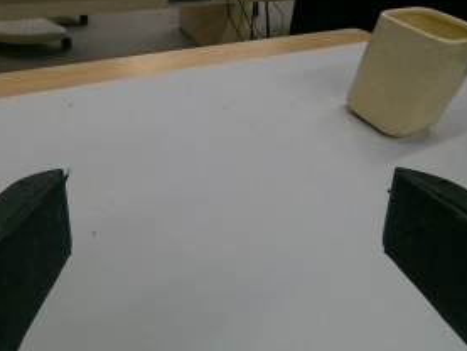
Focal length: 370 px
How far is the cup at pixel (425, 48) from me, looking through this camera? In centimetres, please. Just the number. 32.6
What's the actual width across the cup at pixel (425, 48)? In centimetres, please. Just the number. 9.5
